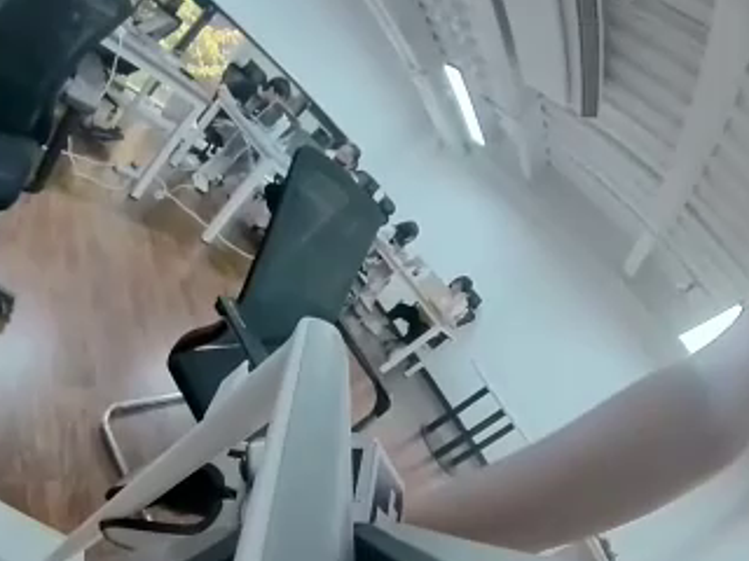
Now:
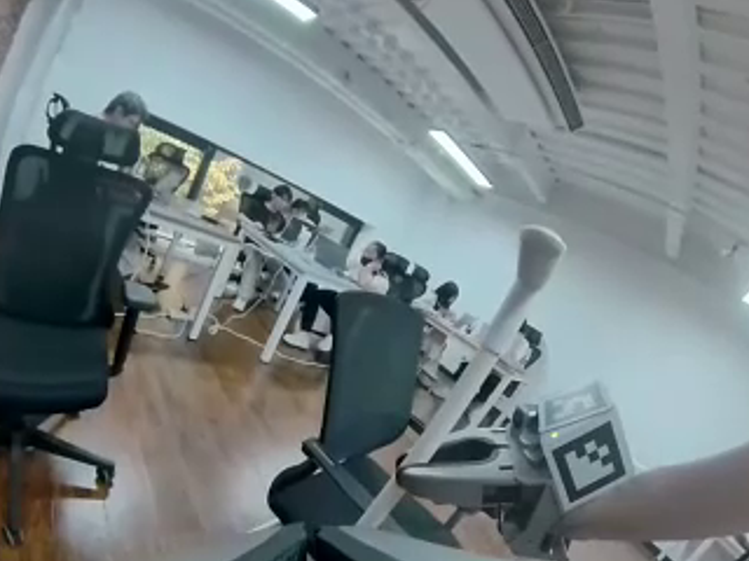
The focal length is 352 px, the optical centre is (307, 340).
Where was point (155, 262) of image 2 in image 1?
[116, 112]
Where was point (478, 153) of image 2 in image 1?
[484, 106]
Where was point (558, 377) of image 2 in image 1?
[482, 347]
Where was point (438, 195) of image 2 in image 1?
[430, 136]
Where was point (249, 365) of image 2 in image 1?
[187, 240]
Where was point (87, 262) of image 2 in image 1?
[39, 65]
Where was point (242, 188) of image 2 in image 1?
[232, 59]
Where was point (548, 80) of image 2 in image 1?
[581, 60]
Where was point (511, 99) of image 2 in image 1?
[537, 63]
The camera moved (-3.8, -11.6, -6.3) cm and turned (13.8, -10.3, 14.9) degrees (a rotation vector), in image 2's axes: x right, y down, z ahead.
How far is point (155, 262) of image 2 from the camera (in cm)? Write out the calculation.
Match in image 1: (116, 112)
Lens distortion: too large to triangulate
Depth by eye ≈ 325.3 cm
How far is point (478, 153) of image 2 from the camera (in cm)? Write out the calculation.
Match in image 1: (484, 106)
Lens distortion: too large to triangulate
Depth by eye ≈ 394.9 cm
